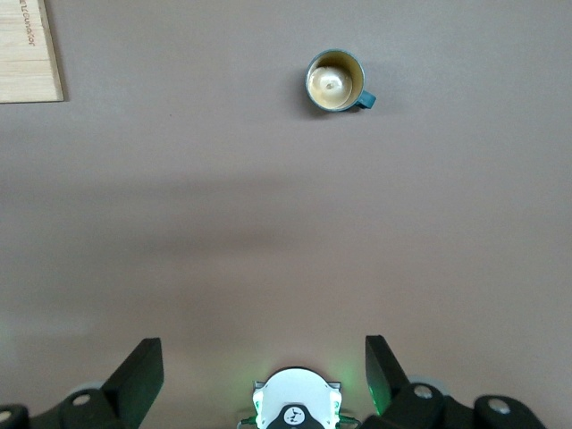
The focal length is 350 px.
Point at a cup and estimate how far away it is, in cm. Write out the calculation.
Pixel: (334, 75)
Opposite edges: (336, 49), (342, 110)
Span in the image = √((342 − 336)² + (110 − 49)²) = 61 px
Actual span ≈ 9.3 cm
Distance = focal length × actual span ÷ span in the image = 350 × 9.3 ÷ 61 = 53.4 cm
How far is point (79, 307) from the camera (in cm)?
70.6
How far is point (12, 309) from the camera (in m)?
0.71
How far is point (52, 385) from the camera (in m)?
0.77
